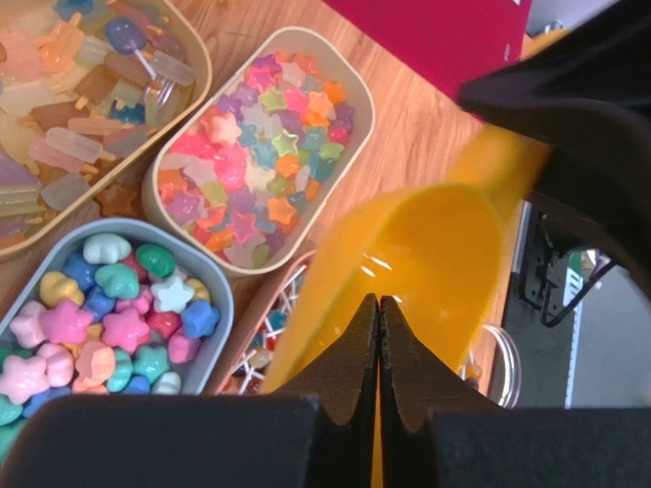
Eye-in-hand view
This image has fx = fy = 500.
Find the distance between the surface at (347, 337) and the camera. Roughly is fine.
4 inches
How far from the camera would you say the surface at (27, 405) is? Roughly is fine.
11 inches
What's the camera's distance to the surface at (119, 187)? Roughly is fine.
13 inches
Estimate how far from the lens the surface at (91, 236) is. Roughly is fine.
12 inches
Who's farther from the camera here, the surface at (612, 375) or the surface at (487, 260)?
the surface at (612, 375)
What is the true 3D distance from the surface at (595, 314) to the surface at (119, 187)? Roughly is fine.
22 inches
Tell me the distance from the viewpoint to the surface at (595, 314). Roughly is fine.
23 inches
